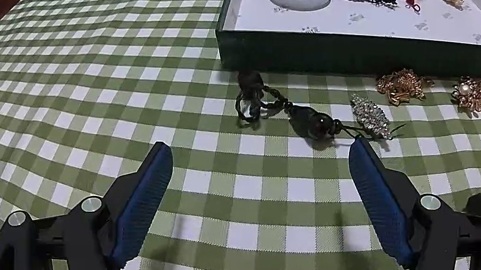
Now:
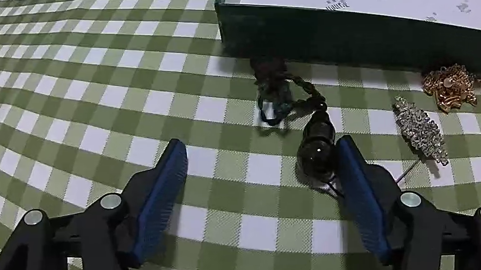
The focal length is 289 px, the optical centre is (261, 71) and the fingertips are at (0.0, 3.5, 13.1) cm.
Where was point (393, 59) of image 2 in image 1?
[354, 68]
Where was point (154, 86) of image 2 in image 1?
[170, 92]
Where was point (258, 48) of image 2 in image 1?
[248, 63]
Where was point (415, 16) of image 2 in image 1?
[375, 34]
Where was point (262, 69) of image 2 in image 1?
[242, 81]
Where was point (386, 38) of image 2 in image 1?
[349, 52]
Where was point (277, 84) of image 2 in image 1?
[251, 92]
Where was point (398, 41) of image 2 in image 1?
[359, 54]
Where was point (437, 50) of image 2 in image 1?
[393, 60]
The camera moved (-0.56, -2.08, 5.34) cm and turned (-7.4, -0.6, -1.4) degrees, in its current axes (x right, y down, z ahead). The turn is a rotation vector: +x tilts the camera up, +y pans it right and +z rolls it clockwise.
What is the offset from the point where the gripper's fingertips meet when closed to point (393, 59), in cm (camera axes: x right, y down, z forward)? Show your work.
In image 1: (354, 68)
Lens distortion: too large to triangulate
Depth by eye ≈ 15.4 cm
Right of the camera ≈ 7.6 cm
Down from the camera ≈ -0.7 cm
From the fingertips = (right, down, depth) − fingertips = (7.6, -0.7, 15.4) − (0.0, 3.5, 13.1) = (7.6, -4.2, 2.3) cm
Between the fingers? no
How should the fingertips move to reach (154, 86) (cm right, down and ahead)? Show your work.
In image 1: (170, 92)
Lens distortion: small
Without the rotation = (170, 92) rotated by (7.4, 0.6, 1.4) degrees = (173, 52)
Parallax in y = 52 − 86 = -34 px
Pixels from centre = 52 − 71 = -19 px
Depth = (focal length × move down − pixels from centre × move ahead) / parallax = (289 × (-2.08) − (-19) × 5.34) / (-34) = (-601.12 − (-101.46)) / (-34) = -499.66 / (-34) = 14.7 cm
Right of the camera ≈ -5.7 cm
Down from the camera ≈ 0.8 cm
From the fingertips = (right, down, depth) − fingertips = (-5.7, 0.8, 14.7) − (0.0, 3.5, 13.1) = (-5.7, -2.7, 1.6) cm
Between the fingers? no
